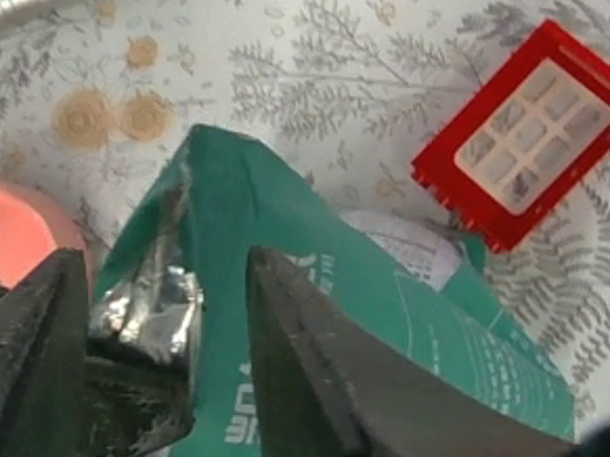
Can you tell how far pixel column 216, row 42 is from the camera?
About 520mm.
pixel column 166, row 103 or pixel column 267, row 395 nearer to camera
Pixel column 267, row 395.
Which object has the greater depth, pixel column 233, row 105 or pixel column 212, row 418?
Pixel column 233, row 105.
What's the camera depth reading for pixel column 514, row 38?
About 485mm.
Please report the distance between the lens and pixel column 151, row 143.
About 527mm.
